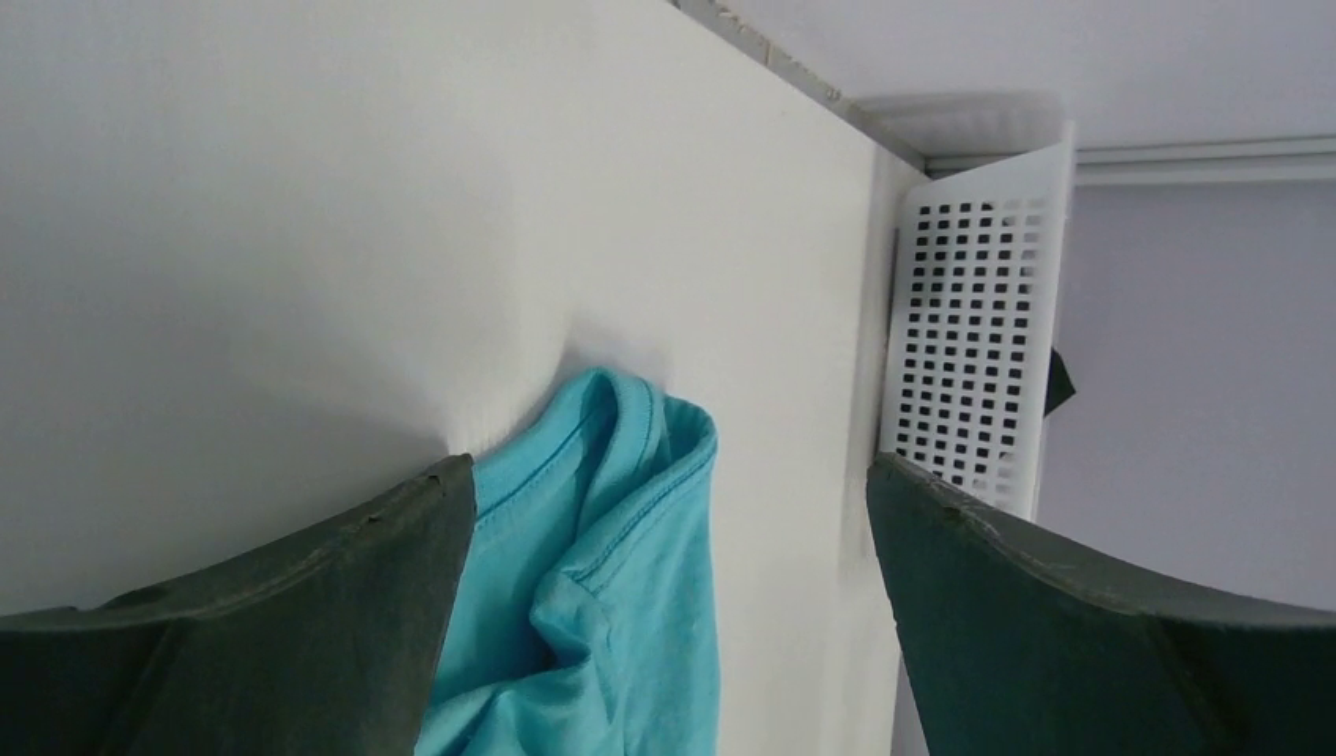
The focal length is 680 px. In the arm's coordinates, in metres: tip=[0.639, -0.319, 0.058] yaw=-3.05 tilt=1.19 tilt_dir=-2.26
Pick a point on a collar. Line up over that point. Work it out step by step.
Collar: pixel (616, 528)
Where the gripper would land: (546, 446)
Error right in the image ≈ 0.012 m
Error up in the image ≈ -0.022 m
Image right, in the arm's axes = (cos(yaw), sin(yaw)) = (cos(-3.05), sin(-3.05)) = (-0.996, -0.091)
Image up, in the arm's axes = (-sin(yaw), cos(yaw)) = (0.091, -0.996)
Move = error right * image right + error up * image up = 0.012 * (-0.996, -0.091) + (-0.022) * (0.091, -0.996) = (-0.014, 0.021) m
Target = tip + move = (0.639, -0.319) + (-0.014, 0.021) = (0.625, -0.298) m
Distance to move = sqrt((-0.014)^2 + 0.021^2) = 0.025 m
Lined up before moving (within 0.02 m)? 0.025 >= 0.02, so no
